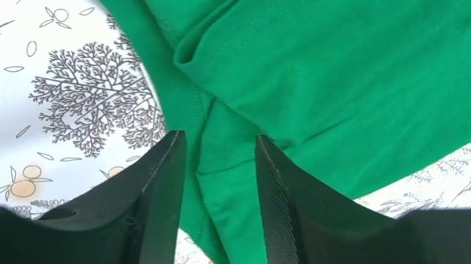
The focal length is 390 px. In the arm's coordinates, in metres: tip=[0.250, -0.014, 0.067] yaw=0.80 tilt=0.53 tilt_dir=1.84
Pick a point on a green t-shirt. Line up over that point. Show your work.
Green t-shirt: pixel (309, 0)
Spot straight below the gripper: (190, 92)
Gap right in the image ≈ 0.050 m
Gap up in the image ≈ 0.045 m
Image right, in the arm's axes = (cos(yaw), sin(yaw)) = (cos(0.80), sin(0.80)) = (0.697, 0.717)
Image up, in the arm's axes = (-sin(yaw), cos(yaw)) = (-0.717, 0.697)
Move = gap right · image right + gap up · image up = 0.050 · (0.697, 0.717) + 0.045 · (-0.717, 0.697) = (0.003, 0.067) m
Target = tip + move = (0.250, -0.014) + (0.003, 0.067) = (0.253, 0.053) m
Distance to move = √(0.003² + 0.067²) = 0.067 m
Lined up already (within 0.02 m)? 0.067 ≥ 0.02, so no
